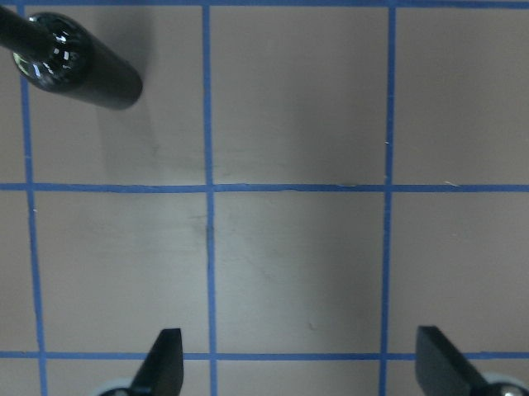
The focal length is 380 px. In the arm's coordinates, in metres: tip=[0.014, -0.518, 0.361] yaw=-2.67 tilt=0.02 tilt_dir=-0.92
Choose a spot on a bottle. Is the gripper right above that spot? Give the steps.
Bottle: at (58, 55)
Where the gripper would land: (277, 218)
Gap right in the picture ≈ -0.192 m
Gap up in the picture ≈ 0.170 m
Picture right, in the arm's axes = (cos(yaw), sin(yaw)) = (cos(-2.67), sin(-2.67)) = (-0.891, -0.454)
Picture up, in the arm's axes = (-sin(yaw), cos(yaw)) = (0.454, -0.891)
Move = gap right × picture right + gap up × picture up = -0.192 × (-0.891, -0.454) + 0.170 × (0.454, -0.891) = (0.248, -0.064) m
New position = tip + move = (0.014, -0.518) + (0.248, -0.064) = (0.262, -0.582) m
Distance to move = √(0.248² + (-0.064)²) = 0.256 m
Lined up (within 0.02 m)? 0.256 ≥ 0.02, so no
